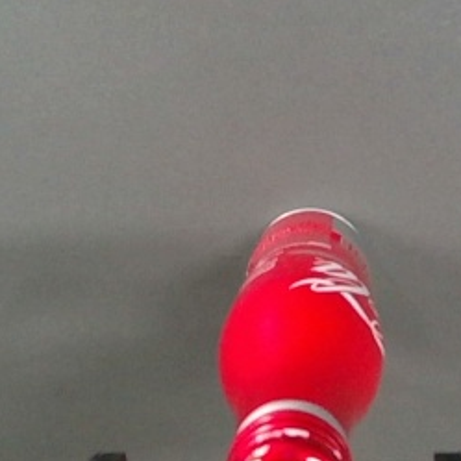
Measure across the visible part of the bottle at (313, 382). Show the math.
Physical size ≈ 4.2 cm
Edges: (223, 382), (378, 382)
Apparent size = 378 - 223 = 155 px
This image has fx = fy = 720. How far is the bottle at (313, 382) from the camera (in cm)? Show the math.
Distance from the camera = focal length * physical size / apparent size = 720 * 4.2 / 155 = 19.5 cm
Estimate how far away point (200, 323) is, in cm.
32.5
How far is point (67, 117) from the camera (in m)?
0.30
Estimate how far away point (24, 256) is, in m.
0.32
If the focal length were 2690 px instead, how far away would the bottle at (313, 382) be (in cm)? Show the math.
Distance from the camera = focal length * physical size / apparent size = 2690 * 4.2 / 155 = 72.9 cm
